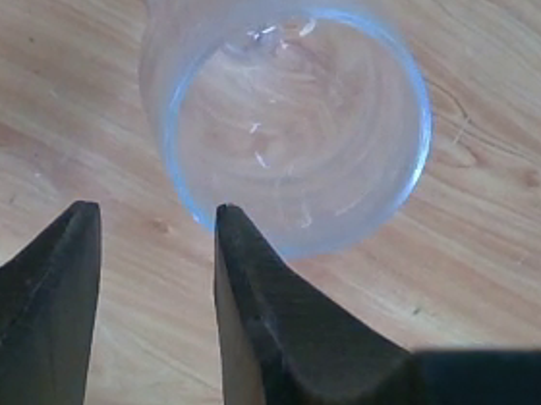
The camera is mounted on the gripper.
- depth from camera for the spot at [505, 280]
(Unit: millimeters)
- 407 millimeters.
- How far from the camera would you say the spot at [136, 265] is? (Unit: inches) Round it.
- 15 inches.
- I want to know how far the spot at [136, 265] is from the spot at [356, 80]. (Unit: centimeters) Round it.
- 14 centimeters.
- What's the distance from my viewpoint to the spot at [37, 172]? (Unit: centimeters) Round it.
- 34 centimeters.
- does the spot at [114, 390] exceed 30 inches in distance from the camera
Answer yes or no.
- No.
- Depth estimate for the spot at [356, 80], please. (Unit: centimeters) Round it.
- 34 centimeters.
